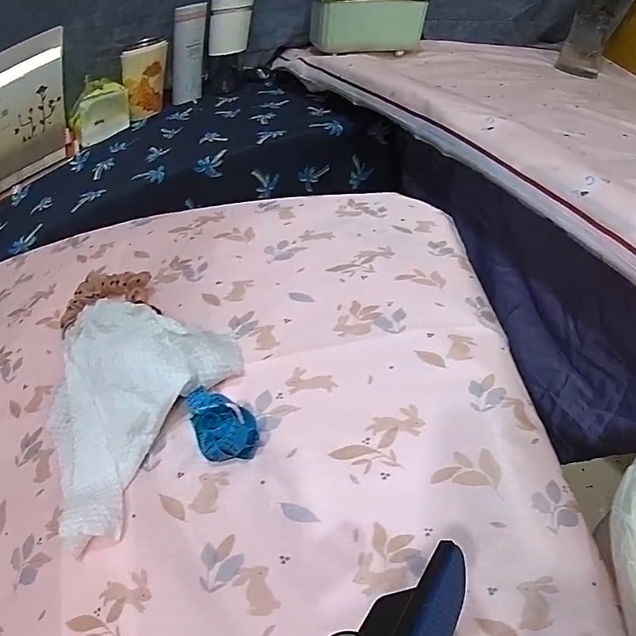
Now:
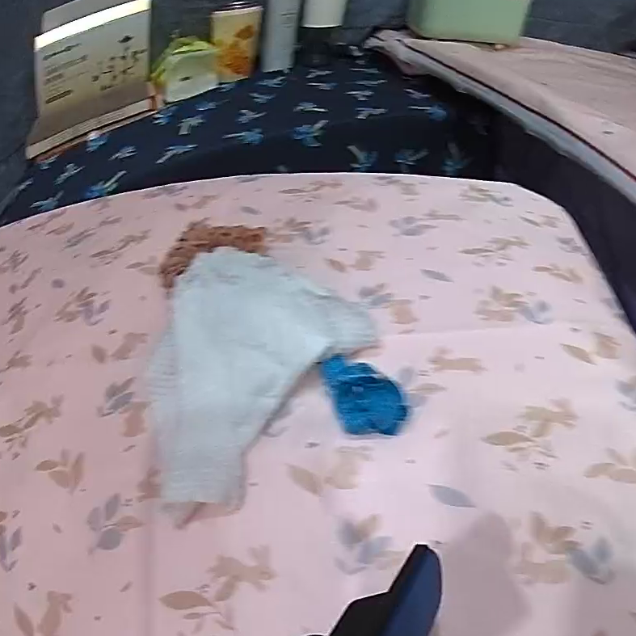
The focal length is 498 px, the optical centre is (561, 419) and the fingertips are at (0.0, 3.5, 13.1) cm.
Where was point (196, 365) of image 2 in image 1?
[84, 411]
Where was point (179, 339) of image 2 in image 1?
[70, 388]
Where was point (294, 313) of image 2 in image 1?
[159, 353]
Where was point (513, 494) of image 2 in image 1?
[356, 507]
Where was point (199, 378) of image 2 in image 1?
[86, 423]
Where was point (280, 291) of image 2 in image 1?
[147, 335]
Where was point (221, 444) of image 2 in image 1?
[105, 481]
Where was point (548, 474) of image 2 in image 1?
[391, 484]
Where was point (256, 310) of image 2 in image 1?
[128, 355]
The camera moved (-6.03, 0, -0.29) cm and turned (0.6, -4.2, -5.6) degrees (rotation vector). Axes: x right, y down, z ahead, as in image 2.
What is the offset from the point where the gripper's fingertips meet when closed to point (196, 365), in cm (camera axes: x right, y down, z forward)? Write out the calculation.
In image 1: (84, 411)
Lens distortion: too large to triangulate
Depth: about 18.9 cm
Right of the camera: about -17.3 cm
Down from the camera: about -2.5 cm
Offset = (right, down, depth) - fingertips = (-17.3, -2.5, 18.9) - (0.0, 3.5, 13.1) = (-17.3, -6.0, 5.8) cm
Would closing now pinch that exact spot? no
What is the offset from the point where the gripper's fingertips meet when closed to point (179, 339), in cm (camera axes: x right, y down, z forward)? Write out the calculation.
In image 1: (70, 388)
Lens distortion: too large to triangulate
Depth: about 18.8 cm
Right of the camera: about -18.7 cm
Down from the camera: about -3.9 cm
Offset = (right, down, depth) - fingertips = (-18.7, -3.9, 18.8) - (0.0, 3.5, 13.1) = (-18.7, -7.4, 5.7) cm
Would closing now pinch that exact spot? no
